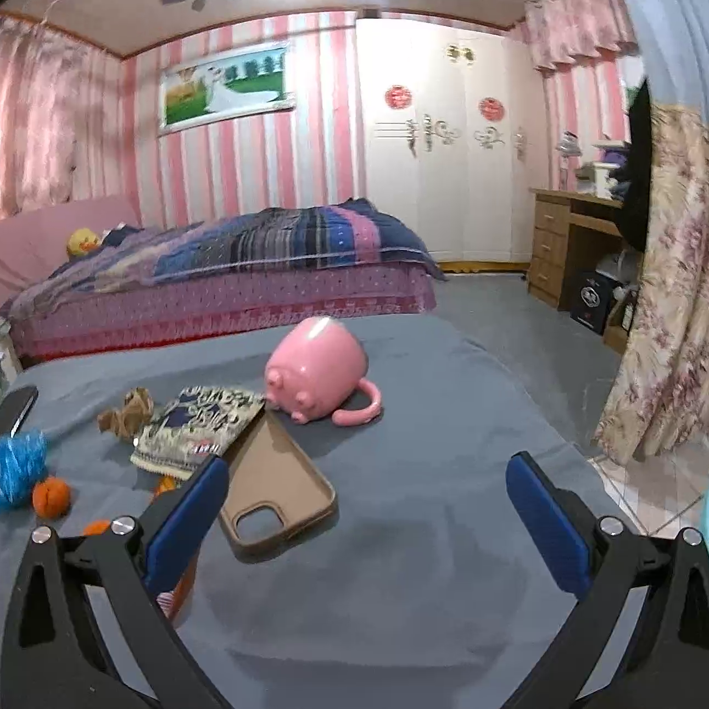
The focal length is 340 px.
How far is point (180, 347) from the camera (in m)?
0.41
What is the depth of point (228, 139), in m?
2.41
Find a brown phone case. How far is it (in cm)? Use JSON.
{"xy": [277, 490], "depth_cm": 21.9}
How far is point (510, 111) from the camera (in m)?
2.01
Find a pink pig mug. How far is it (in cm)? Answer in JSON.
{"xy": [316, 374], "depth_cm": 26.6}
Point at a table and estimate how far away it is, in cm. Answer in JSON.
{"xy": [420, 599], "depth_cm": 14.7}
